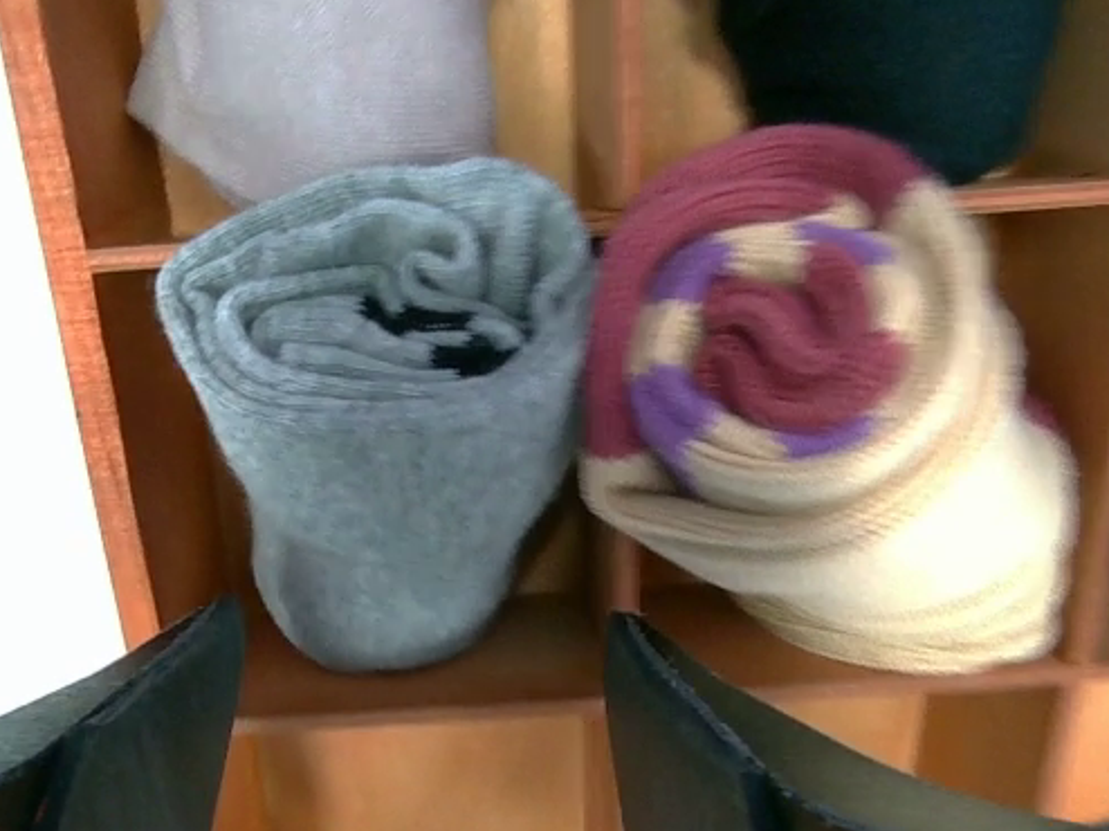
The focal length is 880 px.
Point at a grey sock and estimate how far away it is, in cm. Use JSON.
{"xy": [378, 326], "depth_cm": 12.1}
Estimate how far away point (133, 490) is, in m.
0.145
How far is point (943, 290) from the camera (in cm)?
10.5
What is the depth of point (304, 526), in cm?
13.6
